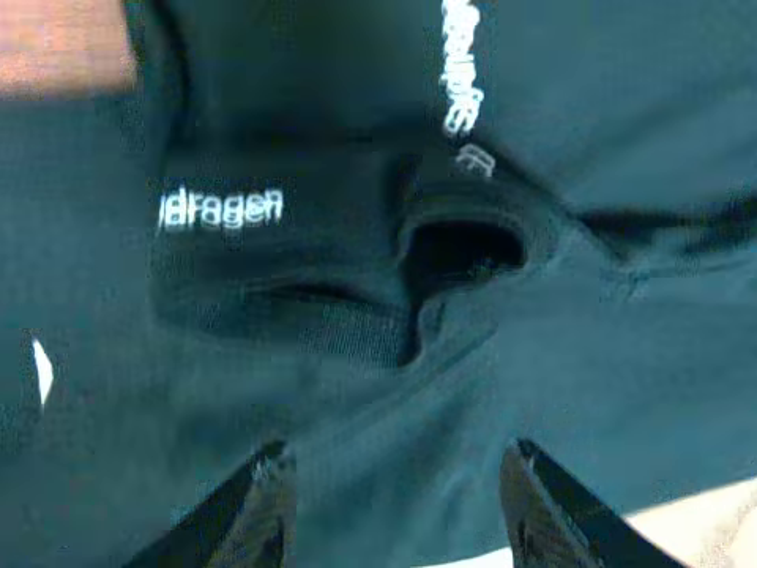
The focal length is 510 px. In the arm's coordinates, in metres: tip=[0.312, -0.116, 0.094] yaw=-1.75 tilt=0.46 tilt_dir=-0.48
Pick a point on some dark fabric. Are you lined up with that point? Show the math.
Dark fabric: pixel (658, 332)
Where the gripper would land: (363, 375)
Error right in the image ~ 0.120 m
Error up in the image ~ 0.014 m
Image right, in the arm's axes = (cos(yaw), sin(yaw)) = (cos(-1.75), sin(-1.75)) = (-0.178, -0.984)
Image up, in the arm's axes = (-sin(yaw), cos(yaw)) = (0.984, -0.178)
Move = error right * image right + error up * image up = 0.120 * (-0.178, -0.984) + 0.014 * (0.984, -0.178) = (-0.008, -0.121) m
New position = tip + move = (0.312, -0.116) + (-0.008, -0.121) = (0.304, -0.237) m
Distance to move = sqrt((-0.008)**2 + (-0.121)**2) = 0.121 m
Lined up (within 0.02 m)? 0.121 >= 0.02, so no
